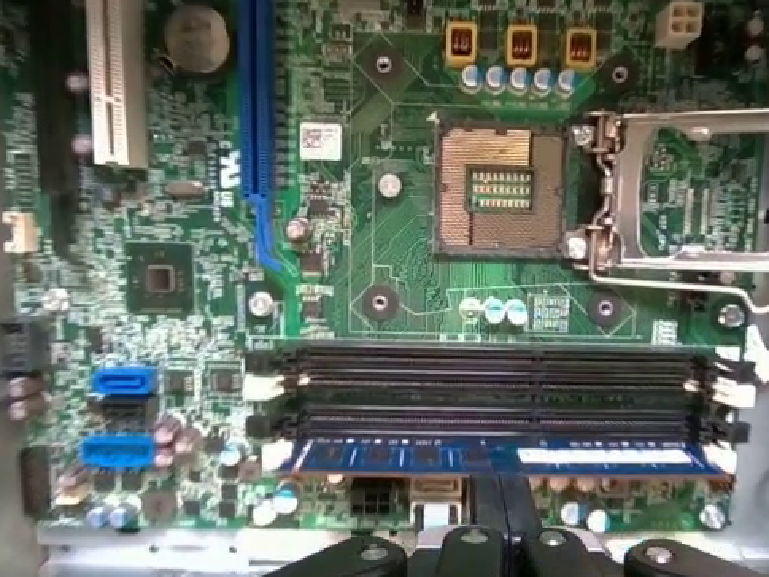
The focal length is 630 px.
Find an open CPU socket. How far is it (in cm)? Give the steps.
Pixel: (502, 188)
Edge pixels: (498, 254), (501, 124)
Size in the image = sqrt((501 - 498)^2 + (254 - 124)^2) = 130 px
Actual size ≈ 4.1 cm
Depth = focal length * actual size / size in the image = 630 * 4.1 / 130 = 19.9 cm
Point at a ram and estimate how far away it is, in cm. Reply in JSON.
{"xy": [421, 456], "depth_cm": 19.6}
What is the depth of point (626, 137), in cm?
19.7
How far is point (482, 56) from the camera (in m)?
0.197
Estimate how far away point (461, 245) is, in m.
0.204
